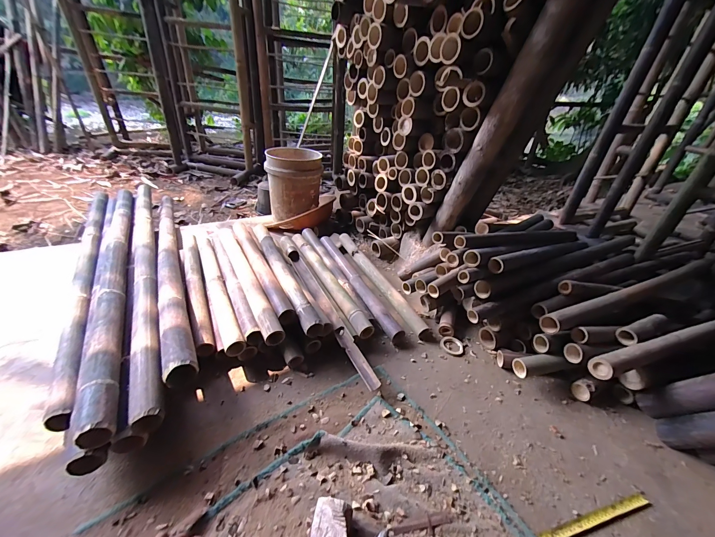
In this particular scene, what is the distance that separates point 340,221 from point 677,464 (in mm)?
1456

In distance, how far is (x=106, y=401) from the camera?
1.962 feet

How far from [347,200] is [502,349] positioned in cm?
103.8

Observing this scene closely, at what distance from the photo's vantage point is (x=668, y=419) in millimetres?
782

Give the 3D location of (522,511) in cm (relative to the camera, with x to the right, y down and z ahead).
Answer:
(34.7, 51.1, 63.3)

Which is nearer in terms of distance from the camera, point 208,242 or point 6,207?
point 208,242

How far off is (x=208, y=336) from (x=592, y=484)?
1020 millimetres

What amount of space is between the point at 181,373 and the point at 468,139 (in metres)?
1.094

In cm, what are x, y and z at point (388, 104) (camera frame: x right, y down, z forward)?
(12.4, -66.3, 121.8)

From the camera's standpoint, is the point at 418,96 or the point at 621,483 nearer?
the point at 621,483

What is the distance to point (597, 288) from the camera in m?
0.992

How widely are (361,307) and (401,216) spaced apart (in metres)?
0.500

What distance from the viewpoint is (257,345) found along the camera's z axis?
0.884 m

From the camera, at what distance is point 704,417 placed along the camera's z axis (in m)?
0.713

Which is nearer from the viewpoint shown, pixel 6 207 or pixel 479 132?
pixel 479 132

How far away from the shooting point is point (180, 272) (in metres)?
1.060

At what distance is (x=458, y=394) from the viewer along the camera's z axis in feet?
2.814

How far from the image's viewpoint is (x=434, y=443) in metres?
0.727

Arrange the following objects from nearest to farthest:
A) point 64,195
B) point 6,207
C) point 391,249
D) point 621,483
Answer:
point 621,483 < point 391,249 < point 6,207 < point 64,195

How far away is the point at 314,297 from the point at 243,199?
5.261 ft

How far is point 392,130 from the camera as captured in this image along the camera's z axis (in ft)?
4.301

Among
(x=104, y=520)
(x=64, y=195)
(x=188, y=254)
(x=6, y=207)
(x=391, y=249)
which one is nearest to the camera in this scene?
(x=104, y=520)

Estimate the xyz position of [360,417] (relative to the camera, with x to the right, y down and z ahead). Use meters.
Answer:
(0.008, 0.378, 0.766)
